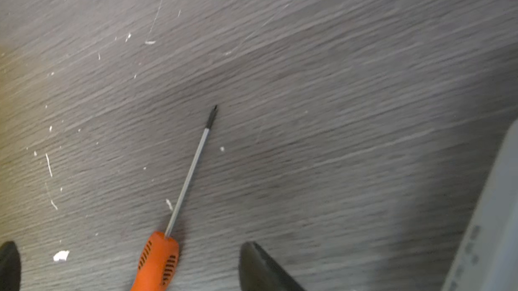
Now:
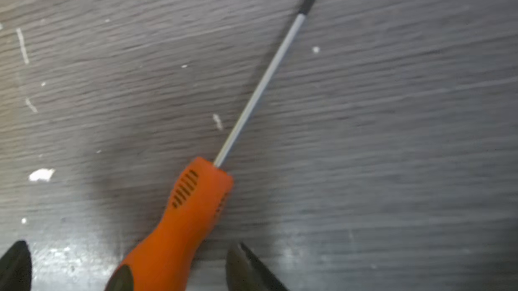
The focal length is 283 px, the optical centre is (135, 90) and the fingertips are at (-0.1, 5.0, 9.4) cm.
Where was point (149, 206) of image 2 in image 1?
[131, 274]
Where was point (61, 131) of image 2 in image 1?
[72, 221]
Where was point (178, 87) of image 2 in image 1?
[142, 182]
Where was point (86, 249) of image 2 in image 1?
out of view
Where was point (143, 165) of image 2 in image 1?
[125, 242]
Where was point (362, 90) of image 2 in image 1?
[256, 173]
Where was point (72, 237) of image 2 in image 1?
out of view
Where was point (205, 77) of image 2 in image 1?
[158, 174]
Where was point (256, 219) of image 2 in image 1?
[202, 277]
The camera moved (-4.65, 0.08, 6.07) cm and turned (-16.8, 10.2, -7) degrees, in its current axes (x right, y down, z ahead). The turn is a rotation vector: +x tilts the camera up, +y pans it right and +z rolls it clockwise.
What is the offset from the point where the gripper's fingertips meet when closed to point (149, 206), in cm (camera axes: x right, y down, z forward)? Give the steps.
In image 1: (131, 274)
Lens distortion: small
With the camera's turn undone = (131, 274) rotated by (16.8, -10.2, 7) degrees = (68, 171)
Disparity in x = 68 - 149 = -81 px
Pixels from centre = 68 - 135 = -67 px
Depth = (focal length * move right - pixels from centre * move ahead) / disparity = (283 * (-4.65) - (-67) * 6.07) / (-81) = (-1315.95 - (-406.69)) / (-81) = -909.26 / (-81) = 11.2 cm
Right of the camera ≈ 0.6 cm
Down from the camera ≈ 4.4 cm
Offset = (right, down, depth) - fingertips = (0.6, 4.4, 11.2) - (-0.1, 5.0, 9.4) = (0.7, -0.6, 1.8) cm
Would closing now pinch that exact spot? no
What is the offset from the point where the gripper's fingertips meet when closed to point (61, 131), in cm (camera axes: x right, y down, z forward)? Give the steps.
In image 1: (72, 221)
Lens distortion: small
With the camera's turn undone = (72, 221) rotated by (16.8, -10.2, 7) degrees = (13, 123)
Disparity in x = 13 - 61 = -48 px
Pixels from centre = 13 - 135 = -122 px
Depth = (focal length * move right - pixels from centre * move ahead) / disparity = (283 * (-4.65) - (-122) * 6.07) / (-48) = (-1315.95 - (-740.54)) / (-48) = -575.41 / (-48) = 12.0 cm
Right of the camera ≈ -3.2 cm
Down from the camera ≈ 1.6 cm
Offset = (right, down, depth) - fingertips = (-3.2, 1.6, 12.0) - (-0.1, 5.0, 9.4) = (-3.1, -3.4, 2.6) cm
Would closing now pinch that exact spot? no
